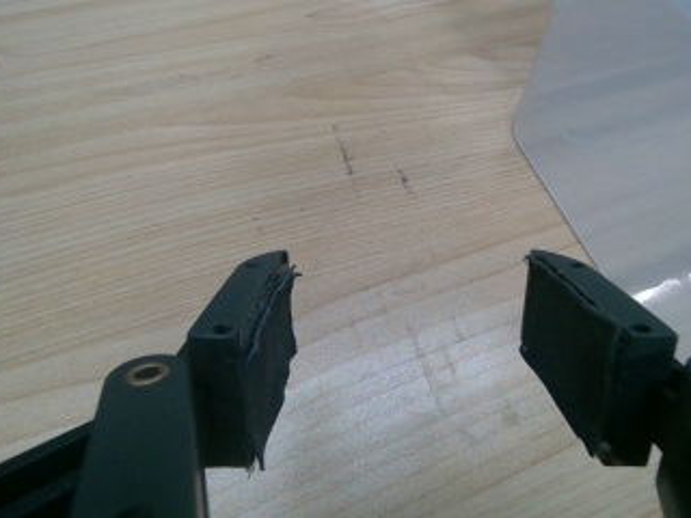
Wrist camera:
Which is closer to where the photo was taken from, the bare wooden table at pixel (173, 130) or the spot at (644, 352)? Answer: the spot at (644, 352)
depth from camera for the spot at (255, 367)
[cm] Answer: approximately 7.7 cm
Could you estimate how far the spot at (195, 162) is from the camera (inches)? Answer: approximately 8.1 in
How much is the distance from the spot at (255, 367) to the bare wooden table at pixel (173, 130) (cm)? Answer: approximately 17.0 cm
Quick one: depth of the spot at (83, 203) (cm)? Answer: approximately 19.6 cm
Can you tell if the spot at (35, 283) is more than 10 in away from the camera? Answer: no
